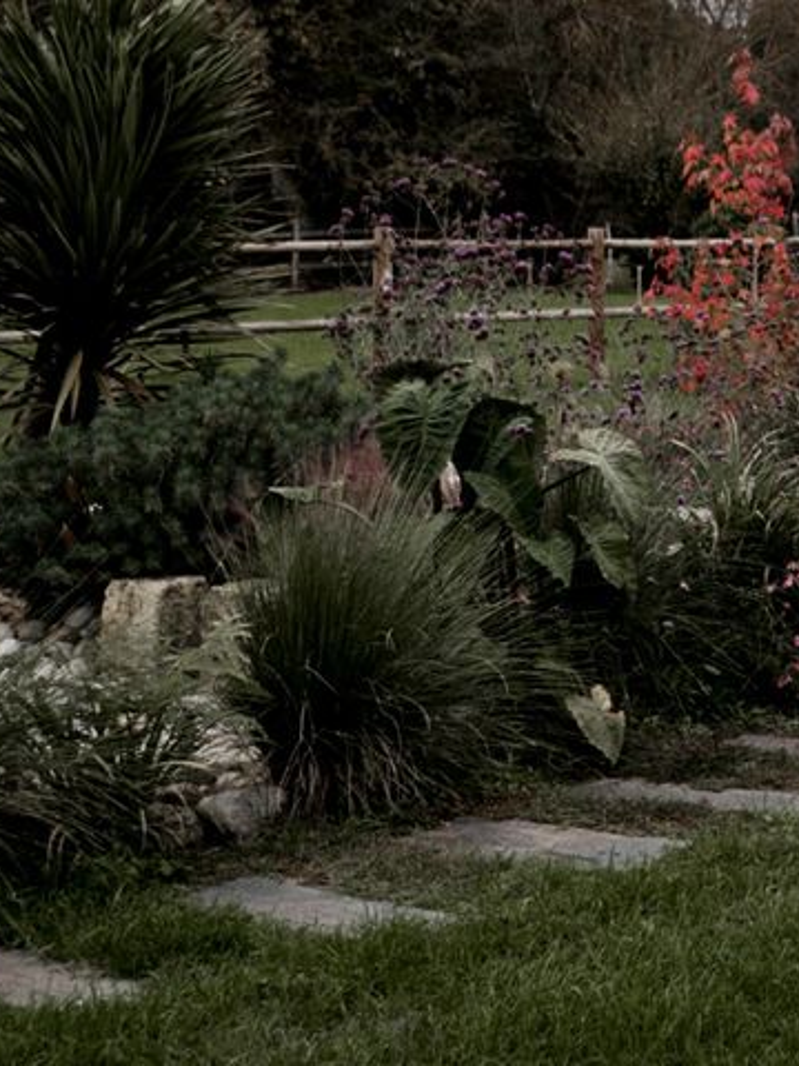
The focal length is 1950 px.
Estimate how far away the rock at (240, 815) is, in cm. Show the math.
Edge pixels: (200, 817), (283, 794)
True span: about 25.1 cm
Span in the image = sqrt((283 - 200)^2 + (817 - 794)^2) = 86 px
Depth = focal length * true span / span in the image = 1950 * 25.1 / 86 = 569.1 cm
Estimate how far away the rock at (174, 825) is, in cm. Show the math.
Edge pixels: (145, 825), (200, 825)
True span: about 15.4 cm
Span in the image = 200 - 145 = 55 px
Depth = focal length * true span / span in the image = 1950 * 15.4 / 55 = 546.0 cm
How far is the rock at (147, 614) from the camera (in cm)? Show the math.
Edge pixels: (99, 616), (203, 611)
True span: about 37.0 cm
Span in the image = sqrt((203 - 99)^2 + (616 - 611)^2) = 104 px
Depth = focal length * true span / span in the image = 1950 * 37.0 / 104 = 693.8 cm
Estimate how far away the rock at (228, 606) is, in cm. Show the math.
Edge pixels: (255, 580), (205, 633)
True span: about 24.5 cm
Span in the image = sqrt((255 - 205)^2 + (633 - 580)^2) = 73 px
Depth = focal length * true span / span in the image = 1950 * 24.5 / 73 = 654.5 cm
